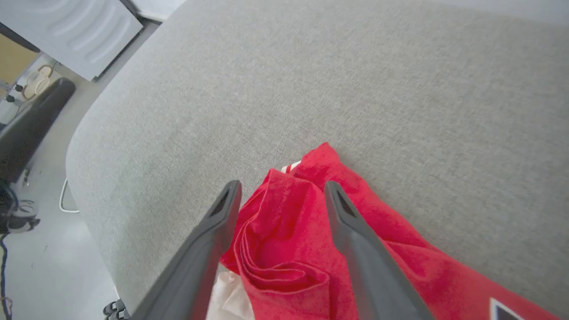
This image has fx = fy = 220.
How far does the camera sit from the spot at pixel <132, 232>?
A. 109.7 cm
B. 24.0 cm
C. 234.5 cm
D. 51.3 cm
B.
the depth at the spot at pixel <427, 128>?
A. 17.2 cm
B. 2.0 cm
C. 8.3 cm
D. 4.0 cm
A.
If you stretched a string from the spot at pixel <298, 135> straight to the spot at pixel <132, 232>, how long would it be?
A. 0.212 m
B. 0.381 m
A.
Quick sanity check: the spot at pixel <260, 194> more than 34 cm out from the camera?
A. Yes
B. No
B.
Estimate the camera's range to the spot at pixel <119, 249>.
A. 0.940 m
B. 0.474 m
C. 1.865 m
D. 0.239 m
D.
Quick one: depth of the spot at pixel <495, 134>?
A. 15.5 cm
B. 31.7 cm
A.
